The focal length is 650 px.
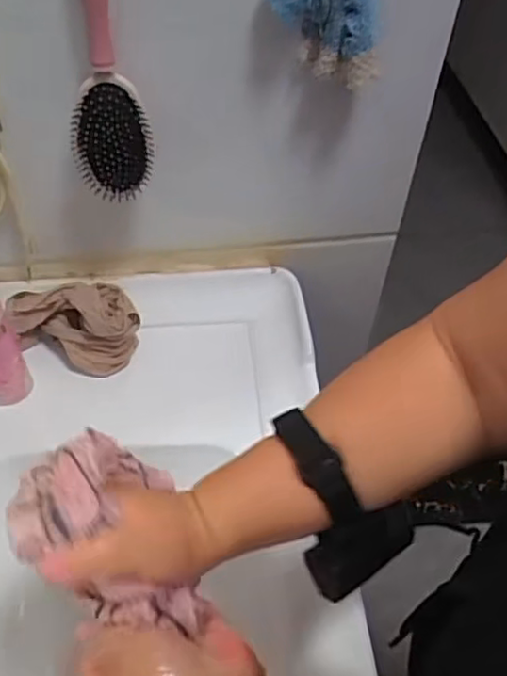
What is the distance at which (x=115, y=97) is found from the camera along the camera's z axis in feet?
1.72

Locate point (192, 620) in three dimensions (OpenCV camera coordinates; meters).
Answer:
(-0.035, 0.158, 0.364)

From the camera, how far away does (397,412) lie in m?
0.40

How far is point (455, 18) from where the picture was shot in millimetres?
569

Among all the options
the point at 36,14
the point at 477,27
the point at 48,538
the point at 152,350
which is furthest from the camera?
the point at 152,350

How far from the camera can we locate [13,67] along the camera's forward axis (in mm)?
542

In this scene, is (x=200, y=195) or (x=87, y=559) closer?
(x=87, y=559)

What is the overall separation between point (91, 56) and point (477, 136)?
0.39m

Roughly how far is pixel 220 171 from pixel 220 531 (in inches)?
16.59

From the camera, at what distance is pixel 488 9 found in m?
0.58

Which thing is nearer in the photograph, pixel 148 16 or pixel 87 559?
pixel 87 559

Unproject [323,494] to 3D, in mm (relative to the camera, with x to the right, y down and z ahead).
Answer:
(41, 94, 398)

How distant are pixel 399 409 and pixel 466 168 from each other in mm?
390

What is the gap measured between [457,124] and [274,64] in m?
0.20

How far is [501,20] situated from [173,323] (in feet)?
1.38

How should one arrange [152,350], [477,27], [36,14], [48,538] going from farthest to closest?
[152,350]
[477,27]
[36,14]
[48,538]

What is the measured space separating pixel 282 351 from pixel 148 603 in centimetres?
38.5

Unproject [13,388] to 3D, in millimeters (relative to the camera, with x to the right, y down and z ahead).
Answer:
(-237, 50, 626)

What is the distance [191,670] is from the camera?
329mm

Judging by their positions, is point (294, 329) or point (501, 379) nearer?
point (501, 379)

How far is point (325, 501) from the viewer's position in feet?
1.31

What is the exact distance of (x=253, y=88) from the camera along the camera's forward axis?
609 millimetres

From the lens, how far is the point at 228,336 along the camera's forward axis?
28.12 inches
